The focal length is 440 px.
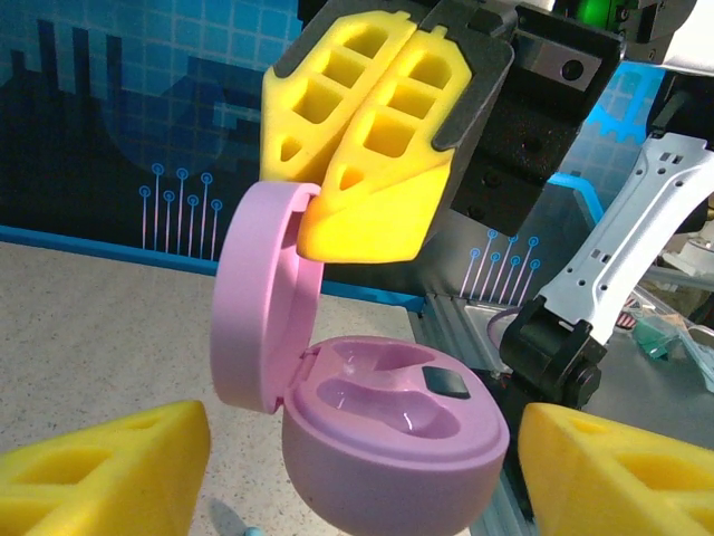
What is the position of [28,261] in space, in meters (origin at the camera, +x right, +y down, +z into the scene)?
(-0.447, -0.007, 0.584)

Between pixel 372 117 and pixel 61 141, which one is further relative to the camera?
pixel 61 141

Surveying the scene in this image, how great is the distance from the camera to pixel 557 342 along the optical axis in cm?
39.3

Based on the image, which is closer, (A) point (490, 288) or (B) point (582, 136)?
(B) point (582, 136)

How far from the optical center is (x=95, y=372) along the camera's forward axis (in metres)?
0.43

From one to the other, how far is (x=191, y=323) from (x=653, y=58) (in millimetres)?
508

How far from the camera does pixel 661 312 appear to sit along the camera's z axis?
86.0cm

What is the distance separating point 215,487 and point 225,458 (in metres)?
0.03

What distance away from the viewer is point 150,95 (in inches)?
23.92

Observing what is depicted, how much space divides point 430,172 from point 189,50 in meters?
0.61

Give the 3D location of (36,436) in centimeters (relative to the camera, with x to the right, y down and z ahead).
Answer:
(-26.2, 13.8, 35.2)

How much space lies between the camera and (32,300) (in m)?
0.51

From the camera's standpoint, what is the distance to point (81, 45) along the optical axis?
578 mm

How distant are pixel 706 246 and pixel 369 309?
1069 millimetres

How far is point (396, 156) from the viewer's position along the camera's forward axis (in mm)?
102

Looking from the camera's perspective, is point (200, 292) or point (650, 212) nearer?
point (650, 212)

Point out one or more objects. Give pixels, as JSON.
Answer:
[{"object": "pink charging case", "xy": [385, 441]}]

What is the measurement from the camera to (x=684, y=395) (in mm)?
621
